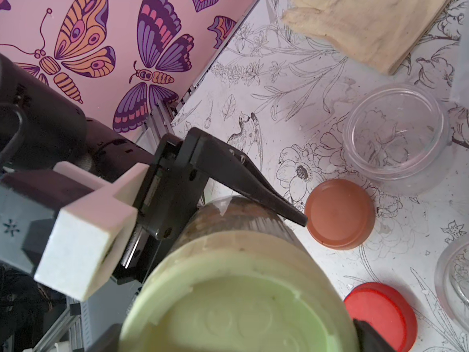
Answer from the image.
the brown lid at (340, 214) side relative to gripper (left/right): right
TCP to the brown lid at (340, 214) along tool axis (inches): 8.7
